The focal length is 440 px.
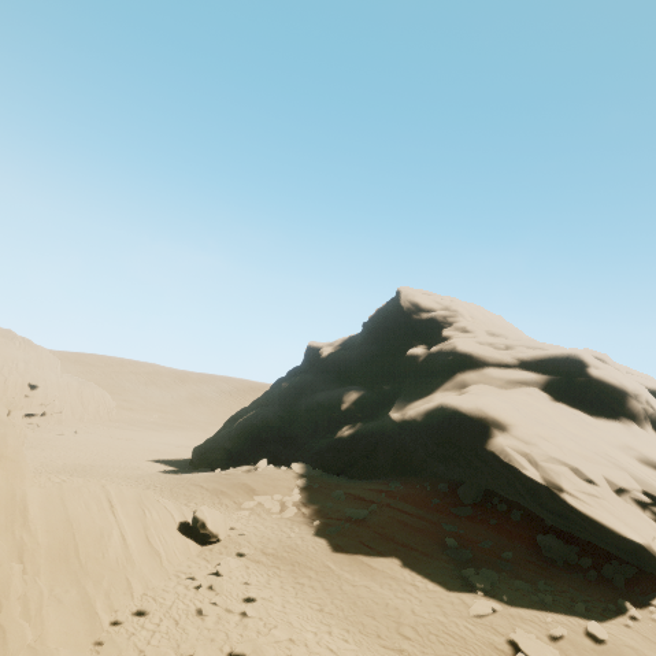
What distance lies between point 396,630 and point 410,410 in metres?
15.6

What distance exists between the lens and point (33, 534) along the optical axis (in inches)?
537

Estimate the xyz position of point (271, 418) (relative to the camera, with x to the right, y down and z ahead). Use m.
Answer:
(-4.77, 8.09, 39.02)

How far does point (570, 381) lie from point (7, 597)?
28.4 metres

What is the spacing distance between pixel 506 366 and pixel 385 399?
9383 mm

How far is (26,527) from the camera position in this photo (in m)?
13.7

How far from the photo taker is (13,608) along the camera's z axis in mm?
9227

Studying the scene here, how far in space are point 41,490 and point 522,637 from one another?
16.6m

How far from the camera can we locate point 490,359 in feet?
101

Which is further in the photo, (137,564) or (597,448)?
(597,448)

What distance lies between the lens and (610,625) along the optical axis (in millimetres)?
13117

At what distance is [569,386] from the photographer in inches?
1050

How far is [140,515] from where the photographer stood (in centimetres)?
1822

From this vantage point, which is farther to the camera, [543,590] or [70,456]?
[70,456]

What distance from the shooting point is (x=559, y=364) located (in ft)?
94.4

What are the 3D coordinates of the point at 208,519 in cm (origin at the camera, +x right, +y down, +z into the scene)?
(-515, 849, 1942)

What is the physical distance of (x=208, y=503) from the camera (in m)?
24.5

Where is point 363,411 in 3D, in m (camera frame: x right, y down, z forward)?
(2.84, 6.35, 32.65)

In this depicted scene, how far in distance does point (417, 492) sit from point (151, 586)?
13.4 m

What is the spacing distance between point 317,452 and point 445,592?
1806 cm

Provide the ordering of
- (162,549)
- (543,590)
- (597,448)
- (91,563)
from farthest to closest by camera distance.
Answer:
1. (597,448)
2. (162,549)
3. (543,590)
4. (91,563)

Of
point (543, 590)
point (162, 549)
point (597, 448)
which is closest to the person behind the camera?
point (543, 590)

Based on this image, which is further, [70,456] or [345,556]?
[70,456]
